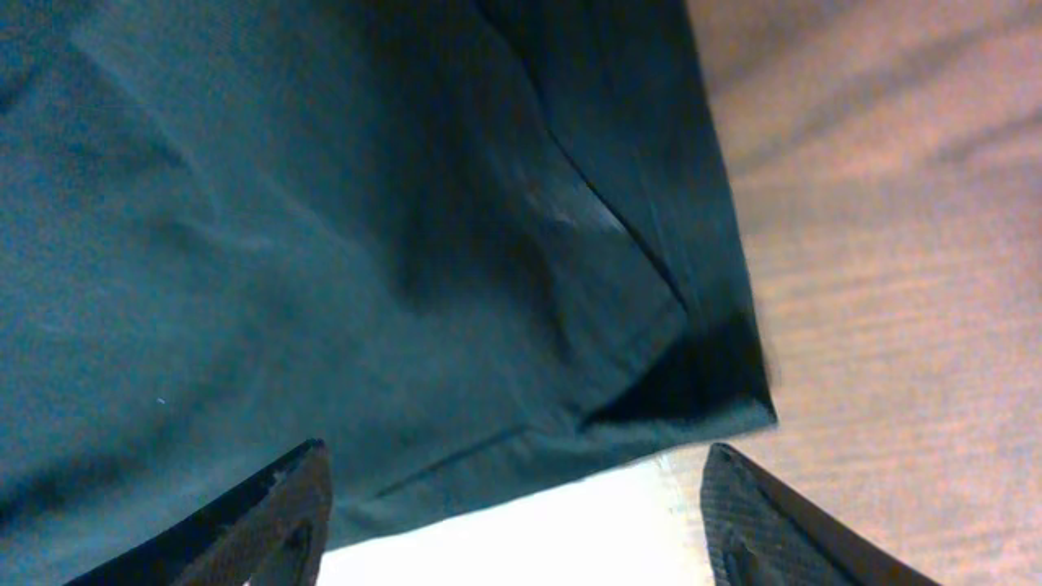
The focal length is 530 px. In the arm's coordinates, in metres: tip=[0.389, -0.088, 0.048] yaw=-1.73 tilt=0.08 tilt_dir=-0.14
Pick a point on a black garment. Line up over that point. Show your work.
Black garment: at (370, 233)
Where the gripper would land: (517, 341)
Gap right in the picture ≈ -0.038 m
Gap up in the picture ≈ 0.032 m
Picture right, in the arm's axes = (cos(yaw), sin(yaw)) = (cos(-1.73), sin(-1.73)) = (-0.159, -0.987)
Picture up, in the arm's axes = (-sin(yaw), cos(yaw)) = (0.987, -0.159)
Move = gap right × picture right + gap up × picture up = -0.038 × (-0.159, -0.987) + 0.032 × (0.987, -0.159) = (0.038, 0.032) m
New position = tip + move = (0.389, -0.088) + (0.038, 0.032) = (0.427, -0.056) m
Distance to move = √(0.038² + 0.032²) = 0.050 m
Lined up already (within 0.02 m)? 0.050 ≥ 0.02, so no
